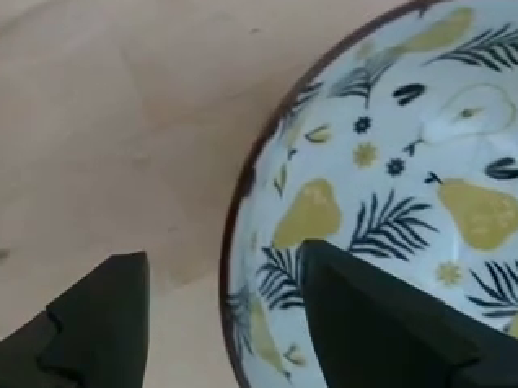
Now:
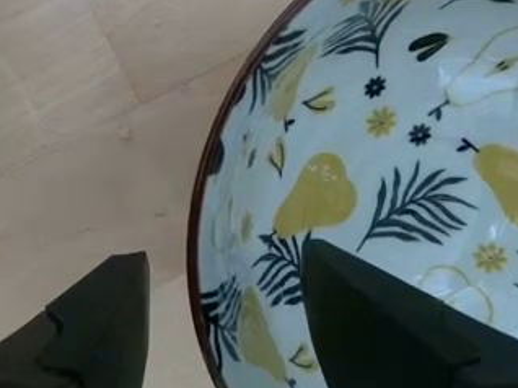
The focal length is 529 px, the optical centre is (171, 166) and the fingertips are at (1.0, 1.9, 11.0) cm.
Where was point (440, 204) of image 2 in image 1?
[409, 227]
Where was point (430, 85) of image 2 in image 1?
[407, 126]
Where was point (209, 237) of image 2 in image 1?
[238, 252]
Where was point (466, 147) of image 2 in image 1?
[432, 179]
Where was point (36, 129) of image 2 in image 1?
[60, 151]
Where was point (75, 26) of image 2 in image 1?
[102, 59]
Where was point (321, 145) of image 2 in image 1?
[316, 172]
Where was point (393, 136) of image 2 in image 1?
[374, 167]
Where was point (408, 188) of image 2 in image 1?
[383, 211]
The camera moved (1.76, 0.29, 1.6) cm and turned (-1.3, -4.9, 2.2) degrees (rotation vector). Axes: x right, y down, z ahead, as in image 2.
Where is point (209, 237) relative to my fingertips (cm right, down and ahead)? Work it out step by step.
Same point in image 1: (238, 252)
Lens distortion: small
With the camera's turn undone = (238, 252) rotated by (1.3, 4.9, -2.2) degrees = (287, 237)
Disparity in x = 287 - 209 = 78 px
Pixels from centre = 287 - 171 = 116 px
Depth = (focal length * move right - pixels from centre * move ahead) / disparity = (529 * 1.76 - 116 * 1.6) / 78 = (931.04 - 185.6) / 78 = 745.44 / 78 = 9.6 cm
Right of the camera = (x - centre x) * depth / focal length = (209 - 171) * 9.6 / 529 = 0.7 cm
Down from the camera = (y - centre y) * depth / focal length = (237 - 166) * 9.6 / 529 = 1.3 cm
From the fingertips = (right, down, depth) - fingertips = (0.7, 1.3, 9.6) - (1.0, 1.9, 11.0) = (-0.3, -0.6, -1.4) cm
Would closing now pinch that exact spot? maybe
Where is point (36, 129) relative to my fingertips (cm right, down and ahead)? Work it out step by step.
Same point in image 1: (60, 151)
Lens distortion: small
With the camera's turn undone = (60, 151) rotated by (1.3, 4.9, -2.2) degrees = (106, 143)
Disparity in x = 106 - 36 = 70 px
Pixels from centre = 106 - 171 = -65 px
Depth = (focal length * move right - pixels from centre * move ahead) / disparity = (529 * 1.76 - (-65) * 1.6) / 70 = (931.04 - (-104)) / 70 = 1035.04 / 70 = 14.8 cm
Right of the camera = (x - centre x) * depth / focal length = (36 - 171) * 14.8 / 529 = -3.8 cm
Down from the camera = (y - centre y) * depth / focal length = (129 - 166) * 14.8 / 529 = -1.0 cm
From the fingertips = (right, down, depth) - fingertips = (-3.8, -1.0, 14.8) - (1.0, 1.9, 11.0) = (-4.8, -2.9, 3.8) cm
Would closing now pinch that exact spot? no
